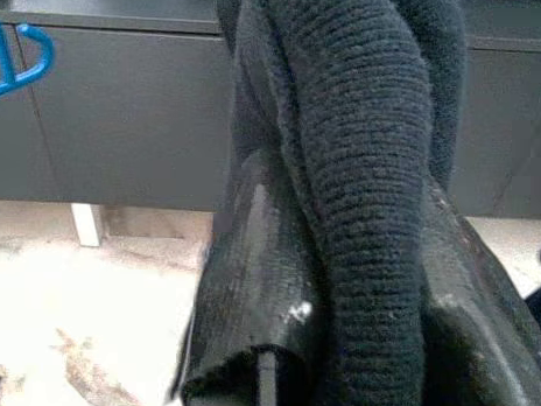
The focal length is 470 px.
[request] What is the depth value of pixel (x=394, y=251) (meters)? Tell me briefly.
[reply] Around 0.056m.
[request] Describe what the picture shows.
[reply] A dark ribbed knit fabric hangs close to the camera over shiny black material, with a dark grey panelled piece of furniture, a pale stained floor and part of a bright blue object behind.
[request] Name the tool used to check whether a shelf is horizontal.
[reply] A spirit level
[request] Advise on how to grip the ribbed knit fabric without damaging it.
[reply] Pinch a thick fold of the knit gently and lift slowly so the yarn doesn't snag or stretch.
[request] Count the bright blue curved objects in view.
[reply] There is one bright blue curved object, at the upper left.
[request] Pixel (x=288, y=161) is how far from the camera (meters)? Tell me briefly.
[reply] 0.067m.
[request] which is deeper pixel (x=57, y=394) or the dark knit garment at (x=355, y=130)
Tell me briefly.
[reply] Pixel (x=57, y=394) is the more distant one.
